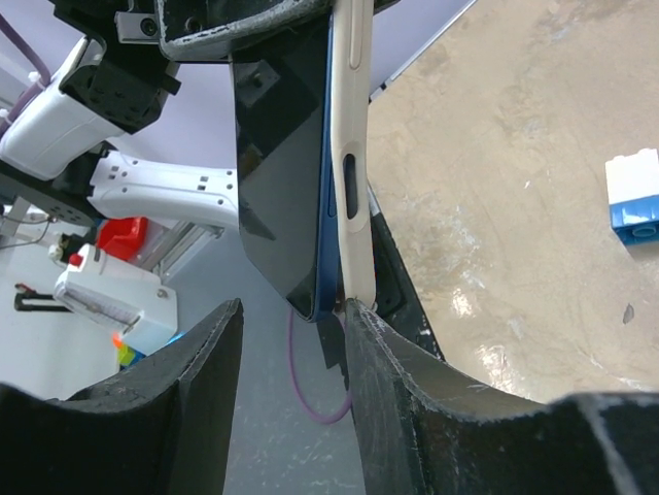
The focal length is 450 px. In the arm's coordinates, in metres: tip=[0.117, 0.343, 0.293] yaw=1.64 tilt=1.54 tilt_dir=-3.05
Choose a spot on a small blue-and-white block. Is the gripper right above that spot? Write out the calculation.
Small blue-and-white block: at (642, 216)
Going straight down, the gripper lands at: (592, 481)
Offset right in the picture ~ 0.107 m
Offset up in the picture ~ 0.140 m
Picture right, in the arm's axes = (cos(yaw), sin(yaw)) = (cos(1.64), sin(1.64)) = (-0.069, 0.998)
Picture up, in the arm's axes = (-sin(yaw), cos(yaw)) = (-0.998, -0.069)
Move = offset right * picture right + offset up * picture up = 0.107 * (-0.069, 0.998) + 0.140 * (-0.998, -0.069) = (-0.147, 0.097) m
Goal = tip + move = (0.117, 0.343) + (-0.147, 0.097) = (-0.030, 0.440) m
Length of the move = sqrt((-0.147)**2 + 0.097**2) = 0.176 m
Lined up (within 0.02 m)? 0.176 >= 0.02, so no
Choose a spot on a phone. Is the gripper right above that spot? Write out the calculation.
Phone: at (287, 219)
Going straight down, the gripper lands at: (592, 481)
Offset right in the picture ~ 0.017 m, ignoring height (the point only appears left of the landing spot because of the viewpoint)
Offset up in the picture ~ 0.029 m
Picture right, in the arm's axes = (cos(yaw), sin(yaw)) = (cos(1.64), sin(1.64)) = (-0.069, 0.998)
Picture up, in the arm's axes = (-sin(yaw), cos(yaw)) = (-0.998, -0.069)
Move = offset right * picture right + offset up * picture up = 0.017 * (-0.069, 0.998) + 0.029 * (-0.998, -0.069) = (-0.030, 0.015) m
Goal = tip + move = (0.117, 0.343) + (-0.030, 0.015) = (0.087, 0.358) m
Length of the move = sqrt((-0.030)**2 + 0.015**2) = 0.034 m
Lined up (within 0.02 m)? 0.034 >= 0.02, so no
